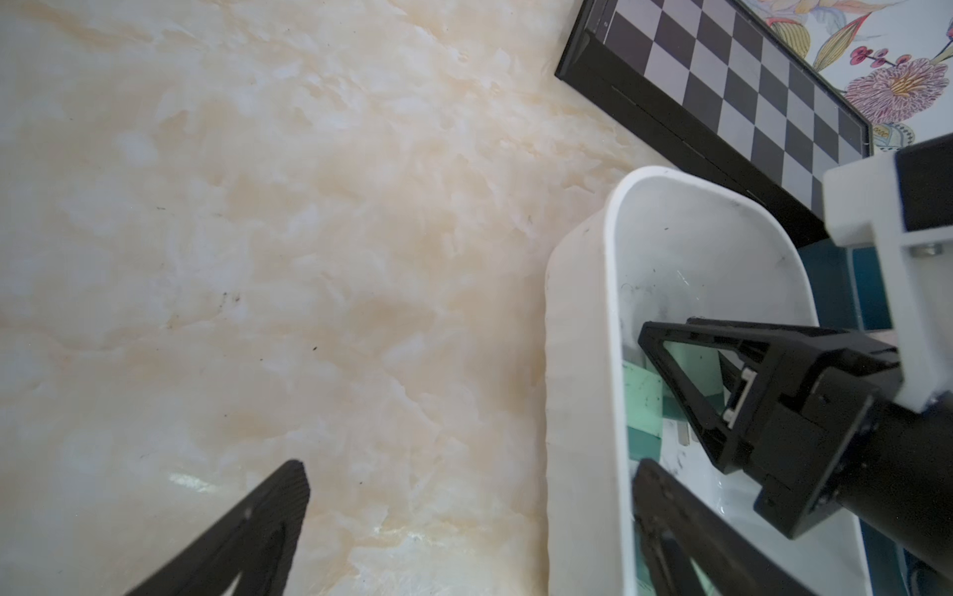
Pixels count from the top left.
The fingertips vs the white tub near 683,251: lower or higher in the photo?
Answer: lower
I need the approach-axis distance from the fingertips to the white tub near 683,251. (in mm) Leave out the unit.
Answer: 141
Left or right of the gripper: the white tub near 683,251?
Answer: right
